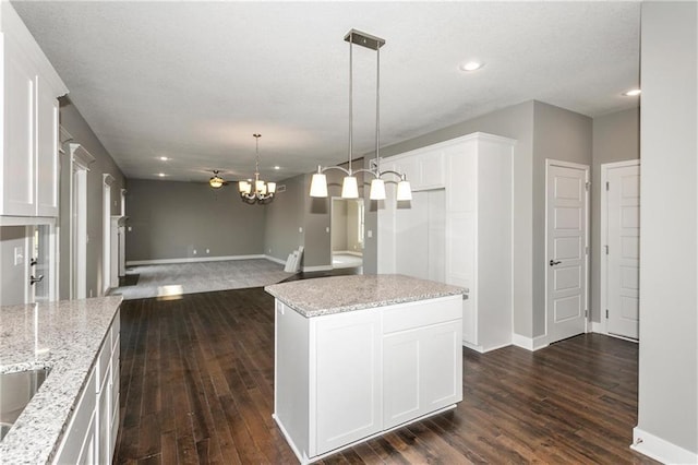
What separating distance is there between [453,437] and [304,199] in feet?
26.0

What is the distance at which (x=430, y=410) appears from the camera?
2547 mm

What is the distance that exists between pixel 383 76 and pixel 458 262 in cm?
215

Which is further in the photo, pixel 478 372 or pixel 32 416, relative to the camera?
pixel 478 372

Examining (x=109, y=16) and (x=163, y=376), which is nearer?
(x=109, y=16)

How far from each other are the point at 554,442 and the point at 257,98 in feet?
13.0

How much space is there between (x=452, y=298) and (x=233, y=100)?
3.09 m

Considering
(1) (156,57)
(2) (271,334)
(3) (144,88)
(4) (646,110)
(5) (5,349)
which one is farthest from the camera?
(2) (271,334)

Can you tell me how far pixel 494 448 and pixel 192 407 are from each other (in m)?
2.18

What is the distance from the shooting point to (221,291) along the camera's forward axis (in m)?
7.09

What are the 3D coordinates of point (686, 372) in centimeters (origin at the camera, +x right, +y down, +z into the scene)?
(192, 80, 203)

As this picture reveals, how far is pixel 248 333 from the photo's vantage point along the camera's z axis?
4.55 meters

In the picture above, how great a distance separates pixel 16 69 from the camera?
68.7 inches

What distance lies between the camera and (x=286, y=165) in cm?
828

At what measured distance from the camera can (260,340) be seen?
14.1ft

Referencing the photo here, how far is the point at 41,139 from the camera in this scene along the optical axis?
2111 mm

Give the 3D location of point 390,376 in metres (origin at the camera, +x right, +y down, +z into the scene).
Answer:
(0.27, 0.94, 2.33)

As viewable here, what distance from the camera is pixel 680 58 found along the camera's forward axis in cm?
202

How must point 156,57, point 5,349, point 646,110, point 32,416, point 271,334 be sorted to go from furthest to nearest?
point 271,334 > point 156,57 > point 646,110 > point 5,349 > point 32,416

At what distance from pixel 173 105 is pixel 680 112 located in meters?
4.42

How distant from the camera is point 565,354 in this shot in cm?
383

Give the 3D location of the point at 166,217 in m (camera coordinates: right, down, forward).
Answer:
(-5.78, -0.47, 11.30)

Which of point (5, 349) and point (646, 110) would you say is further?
point (646, 110)
